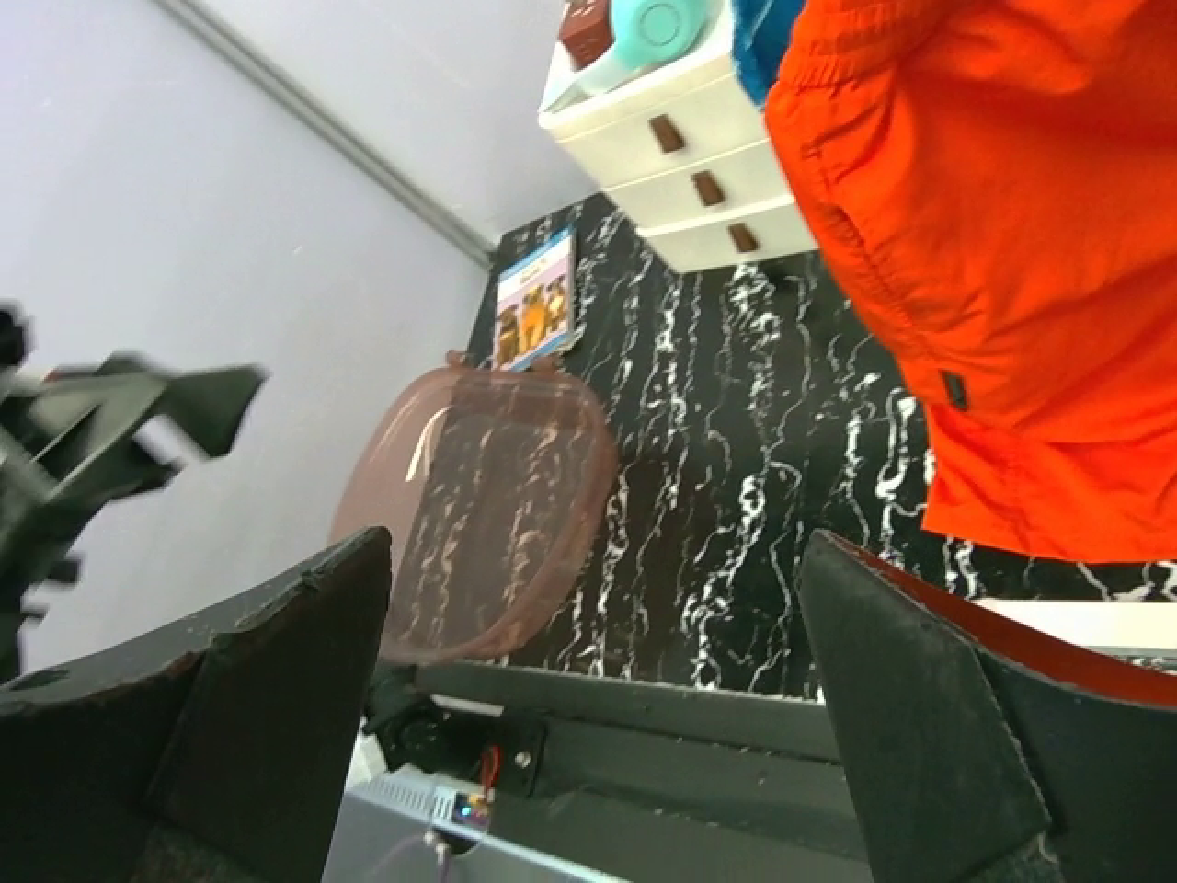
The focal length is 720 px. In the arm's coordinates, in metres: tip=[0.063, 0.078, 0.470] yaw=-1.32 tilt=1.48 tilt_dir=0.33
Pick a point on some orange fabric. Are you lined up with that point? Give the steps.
Orange fabric: at (979, 151)
Spot straight below the gripper: (1048, 792)
Offset right in the image: about 0.101 m, ignoring height (the point only appears left of the landing spot because of the viewpoint)
Offset up in the image: about 0.263 m
Image right, in the arm's axes = (cos(yaw), sin(yaw)) = (cos(-1.32), sin(-1.32)) = (0.248, -0.969)
Image up, in the arm's axes = (-sin(yaw), cos(yaw)) = (0.969, 0.248)
Move = offset right * image right + offset up * image up = 0.101 * (0.248, -0.969) + 0.263 * (0.969, 0.248) = (0.280, -0.033) m
Goal = tip + move = (0.063, 0.078) + (0.280, -0.033) = (0.343, 0.045) m
Distance to move = sqrt(0.280^2 + (-0.033)^2) = 0.282 m
Lined up (within 0.02 m)? 0.282 >= 0.02, so no
